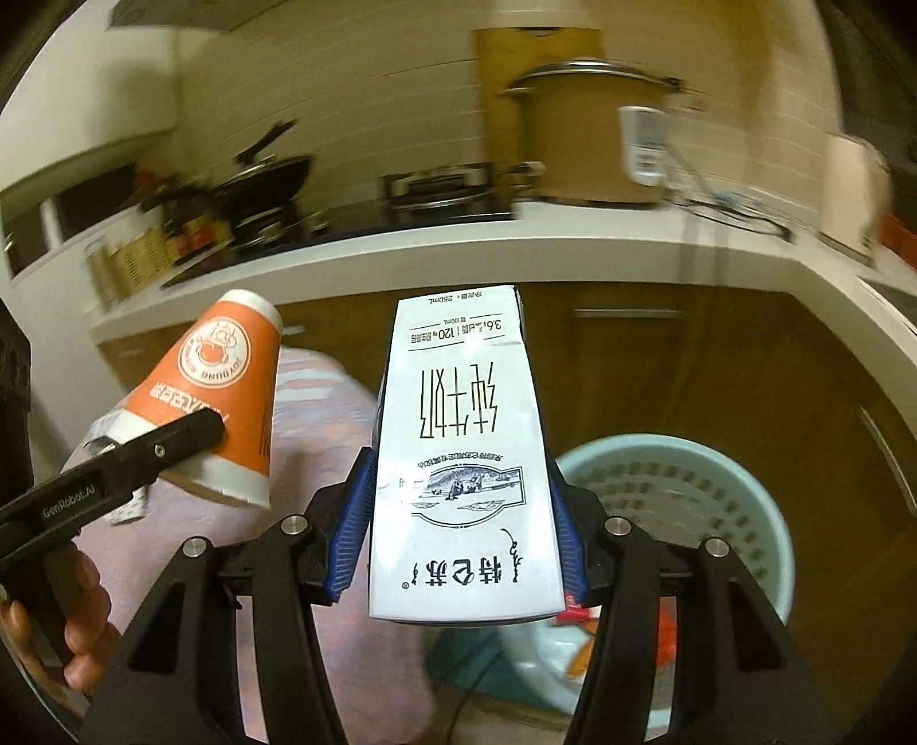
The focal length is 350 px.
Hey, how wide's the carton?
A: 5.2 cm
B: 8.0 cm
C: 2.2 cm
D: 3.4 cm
A

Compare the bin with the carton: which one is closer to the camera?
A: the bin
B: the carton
B

